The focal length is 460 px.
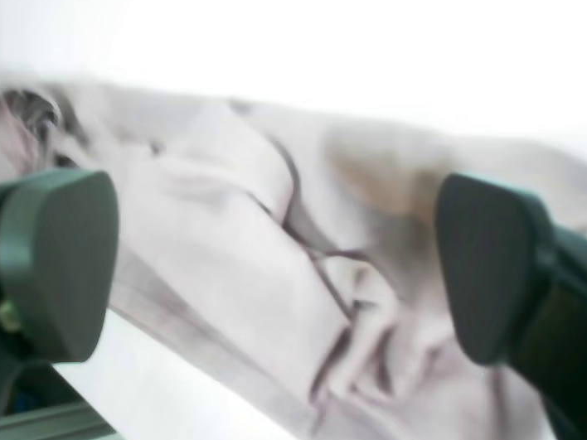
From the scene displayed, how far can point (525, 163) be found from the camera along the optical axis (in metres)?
0.201

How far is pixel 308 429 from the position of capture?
23.1 cm

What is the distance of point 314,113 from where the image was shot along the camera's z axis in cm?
25.8

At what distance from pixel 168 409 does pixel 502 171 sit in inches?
9.19

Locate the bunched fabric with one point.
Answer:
[206, 202]

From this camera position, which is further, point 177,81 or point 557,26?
point 177,81

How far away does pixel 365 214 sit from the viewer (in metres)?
0.238

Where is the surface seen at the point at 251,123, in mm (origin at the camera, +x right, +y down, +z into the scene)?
(-26, -59, 279)

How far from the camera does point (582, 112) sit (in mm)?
190

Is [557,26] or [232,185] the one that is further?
[232,185]

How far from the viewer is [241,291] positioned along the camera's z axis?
265mm

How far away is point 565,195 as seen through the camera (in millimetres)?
191

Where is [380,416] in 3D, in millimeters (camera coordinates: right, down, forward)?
(41, 93, 215)

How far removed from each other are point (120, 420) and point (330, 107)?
0.246 metres

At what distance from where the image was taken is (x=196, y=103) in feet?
1.010

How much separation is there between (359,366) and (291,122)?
0.457 ft

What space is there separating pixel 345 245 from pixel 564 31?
5.30 inches
